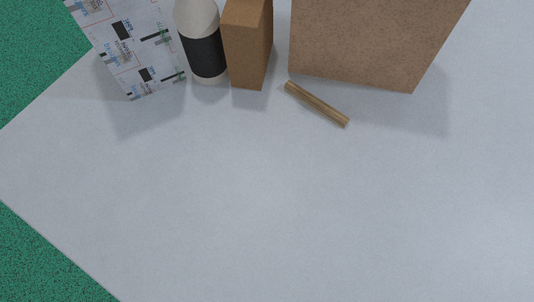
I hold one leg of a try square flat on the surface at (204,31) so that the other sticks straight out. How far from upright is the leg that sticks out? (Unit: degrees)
90 deg

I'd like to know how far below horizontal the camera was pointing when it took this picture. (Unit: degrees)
65 deg

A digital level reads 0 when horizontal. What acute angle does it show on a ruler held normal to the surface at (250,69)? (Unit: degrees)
0 deg

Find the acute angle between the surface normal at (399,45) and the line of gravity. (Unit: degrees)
90 deg

